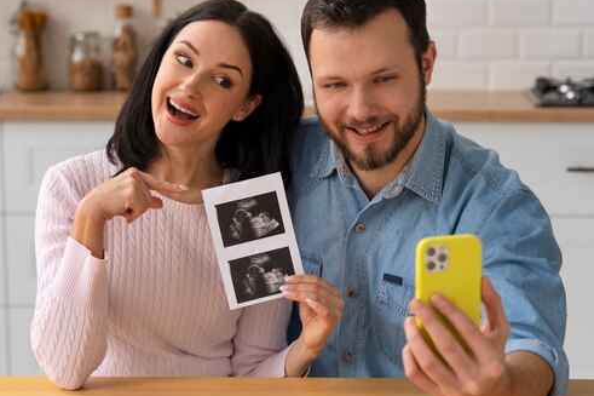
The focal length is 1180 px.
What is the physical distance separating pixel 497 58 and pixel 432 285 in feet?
9.85

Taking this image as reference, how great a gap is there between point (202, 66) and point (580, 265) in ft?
6.51

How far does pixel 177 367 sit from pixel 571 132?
193cm

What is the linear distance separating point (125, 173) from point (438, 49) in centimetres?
250

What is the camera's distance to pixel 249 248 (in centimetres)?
193

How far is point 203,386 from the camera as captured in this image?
70.7 inches

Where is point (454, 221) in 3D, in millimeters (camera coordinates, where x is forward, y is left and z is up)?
(2046, -273, -40)

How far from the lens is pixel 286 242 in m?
1.93

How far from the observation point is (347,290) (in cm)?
212

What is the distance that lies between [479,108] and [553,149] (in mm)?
265

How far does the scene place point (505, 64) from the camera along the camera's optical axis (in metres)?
4.35

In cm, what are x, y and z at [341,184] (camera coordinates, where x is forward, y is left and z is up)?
(218, -8, 2)

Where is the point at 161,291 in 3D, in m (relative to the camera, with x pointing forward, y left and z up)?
(2.22, 0.26, -0.18)

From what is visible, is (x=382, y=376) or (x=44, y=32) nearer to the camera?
(x=382, y=376)

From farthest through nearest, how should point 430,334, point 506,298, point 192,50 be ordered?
point 192,50 > point 506,298 > point 430,334

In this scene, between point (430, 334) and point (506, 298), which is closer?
point (430, 334)

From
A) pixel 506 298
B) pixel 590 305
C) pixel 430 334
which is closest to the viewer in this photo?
pixel 430 334

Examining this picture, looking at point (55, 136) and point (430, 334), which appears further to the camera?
point (55, 136)

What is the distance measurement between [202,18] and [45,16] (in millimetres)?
2322

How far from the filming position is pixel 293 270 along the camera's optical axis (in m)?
1.93

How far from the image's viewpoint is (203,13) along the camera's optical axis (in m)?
2.23

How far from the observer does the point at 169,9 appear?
4.41m

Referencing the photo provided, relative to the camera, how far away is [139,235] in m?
2.23
